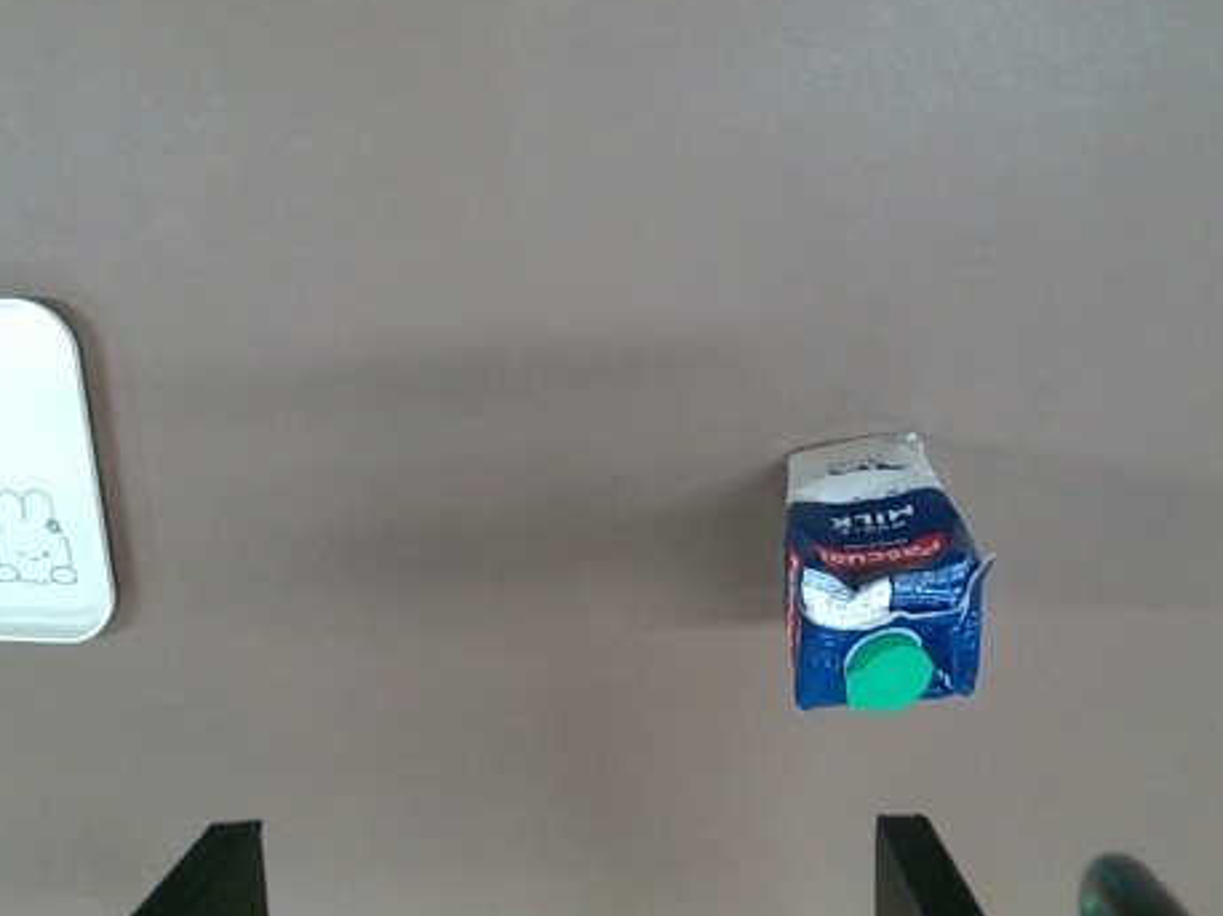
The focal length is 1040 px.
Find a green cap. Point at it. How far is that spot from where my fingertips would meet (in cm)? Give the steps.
Where the fingertips would meet: pixel (571, 834), depth ≈ 16.4 cm
Green cap: pixel (890, 668), depth ≈ 39.4 cm
Forward = object depth − fingertip depth = 39.4 − 16.4 = 23.0 cm
Right of the fingertips ≈ 10.7 cm
Down from the fingertips ≈ 2.1 cm
Straight-line distance = √(forward² + right² + down²) = √(23.0² + 10.7² + 2.1²) = 25.5 cm
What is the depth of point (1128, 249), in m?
0.535
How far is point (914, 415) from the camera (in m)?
0.572
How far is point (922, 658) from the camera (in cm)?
39.4
